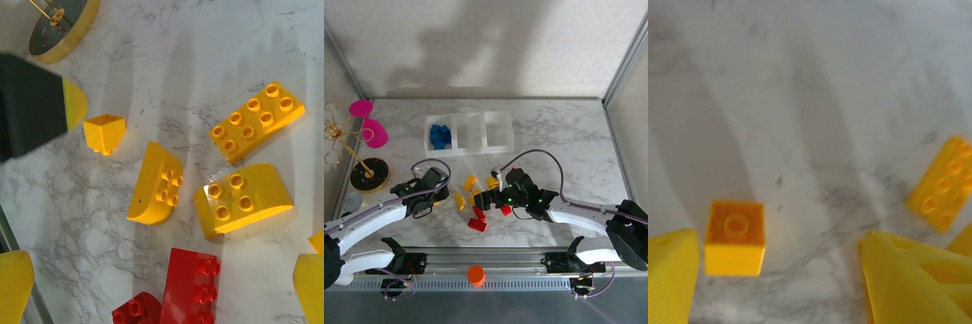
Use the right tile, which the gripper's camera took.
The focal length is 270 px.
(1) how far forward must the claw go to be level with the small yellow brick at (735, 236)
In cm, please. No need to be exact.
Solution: 3 cm.
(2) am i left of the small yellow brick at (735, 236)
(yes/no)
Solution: No.
